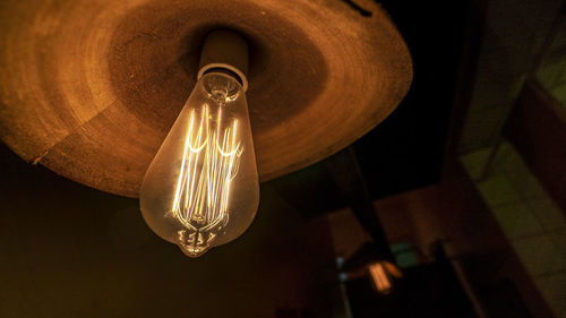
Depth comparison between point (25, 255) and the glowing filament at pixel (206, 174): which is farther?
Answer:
The farther one is point (25, 255).
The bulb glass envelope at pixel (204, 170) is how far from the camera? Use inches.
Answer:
The depth is 7.3 in.
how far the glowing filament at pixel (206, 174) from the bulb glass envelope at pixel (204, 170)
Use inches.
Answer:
It's about 0.1 in.
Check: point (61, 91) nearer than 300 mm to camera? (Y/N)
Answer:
Y.
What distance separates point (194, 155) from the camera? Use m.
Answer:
0.187 m from the camera.
